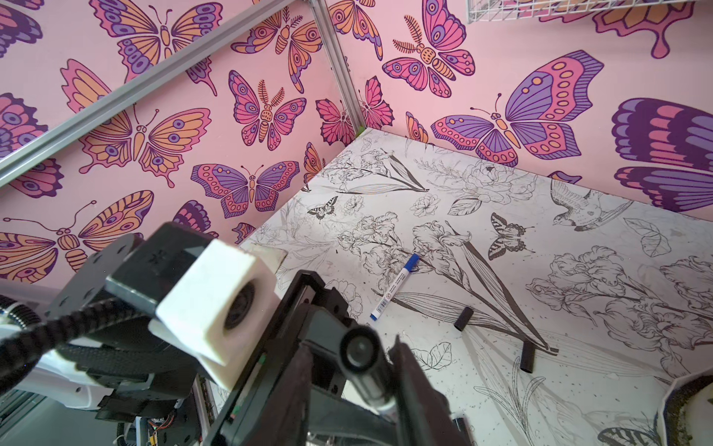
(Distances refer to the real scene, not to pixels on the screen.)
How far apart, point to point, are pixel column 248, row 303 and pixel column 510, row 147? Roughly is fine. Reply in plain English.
Going straight from pixel column 248, row 303 to pixel column 510, row 147 covers 59 centimeters.

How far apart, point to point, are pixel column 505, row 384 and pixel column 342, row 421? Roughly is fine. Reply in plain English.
Going straight from pixel column 505, row 384 to pixel column 342, row 421 covers 32 centimeters.

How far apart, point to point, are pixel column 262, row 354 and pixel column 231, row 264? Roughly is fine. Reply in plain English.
Going straight from pixel column 262, row 354 to pixel column 231, row 264 covers 8 centimeters.

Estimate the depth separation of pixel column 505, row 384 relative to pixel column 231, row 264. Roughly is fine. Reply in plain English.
Along the optical axis, pixel column 505, row 384 is offset behind pixel column 231, row 264 by 23 centimeters.

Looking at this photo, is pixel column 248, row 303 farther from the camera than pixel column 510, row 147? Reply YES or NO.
NO

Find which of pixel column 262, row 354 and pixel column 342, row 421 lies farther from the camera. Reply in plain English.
Of pixel column 262, row 354 and pixel column 342, row 421, the one farther from the camera is pixel column 262, row 354.

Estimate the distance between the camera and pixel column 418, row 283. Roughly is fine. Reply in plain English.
The range from the camera to pixel column 418, row 283 is 45 centimeters.

